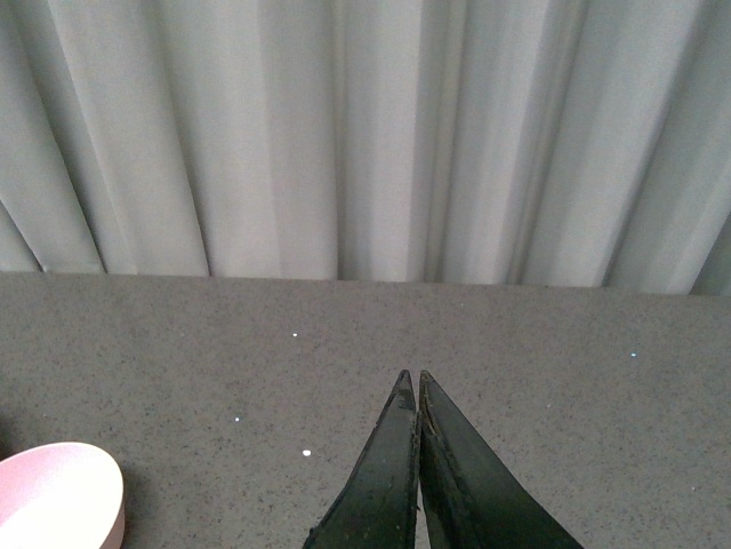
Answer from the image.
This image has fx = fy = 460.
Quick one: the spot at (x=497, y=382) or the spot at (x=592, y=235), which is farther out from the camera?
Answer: spot at (x=592, y=235)
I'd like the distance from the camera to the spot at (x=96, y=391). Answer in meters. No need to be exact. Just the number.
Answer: 0.45
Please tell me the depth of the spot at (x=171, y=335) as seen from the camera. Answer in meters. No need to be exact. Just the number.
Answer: 0.52
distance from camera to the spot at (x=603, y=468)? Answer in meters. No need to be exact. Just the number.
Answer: 0.38
